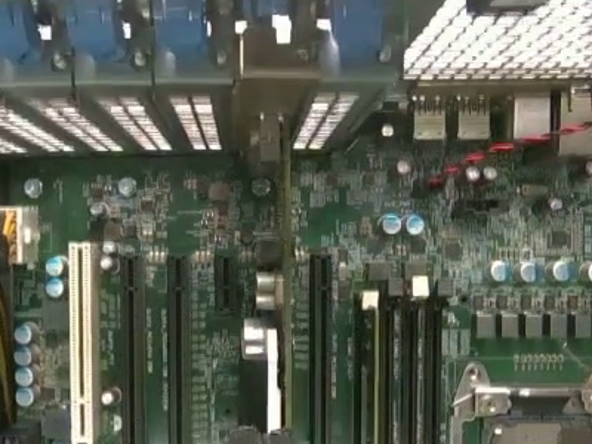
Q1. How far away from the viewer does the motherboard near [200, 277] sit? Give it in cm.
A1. 25.2 cm

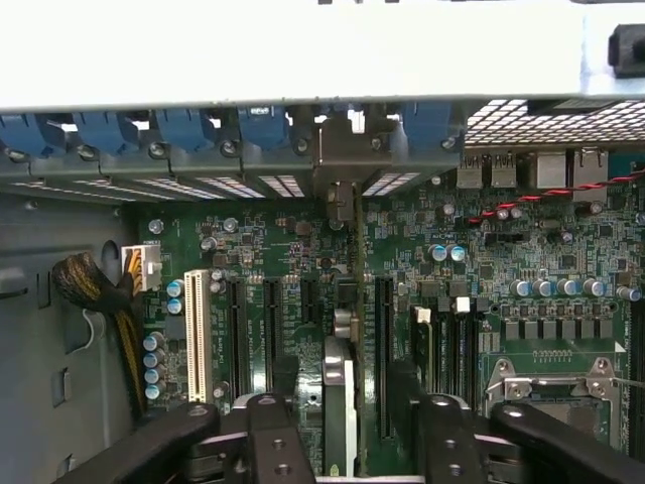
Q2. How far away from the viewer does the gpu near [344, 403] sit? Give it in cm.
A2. 14.7 cm

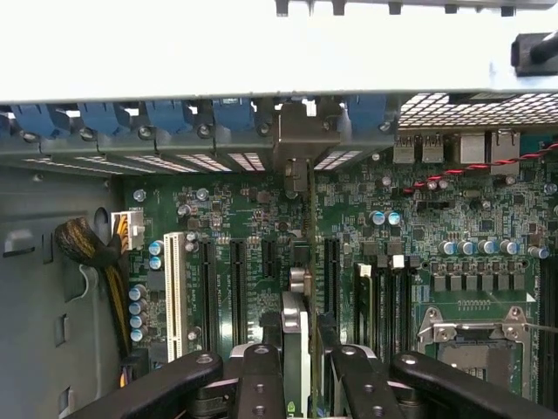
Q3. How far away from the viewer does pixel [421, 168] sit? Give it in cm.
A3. 22.3 cm

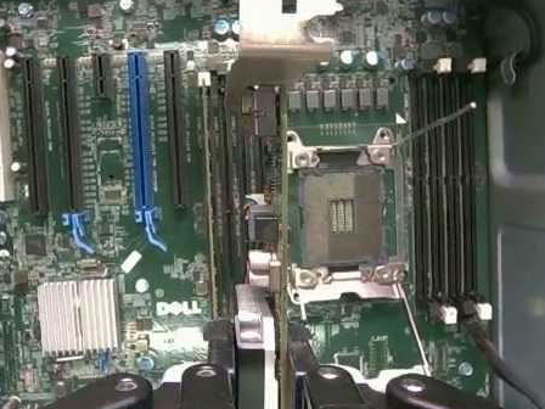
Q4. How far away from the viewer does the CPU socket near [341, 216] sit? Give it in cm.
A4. 29.1 cm

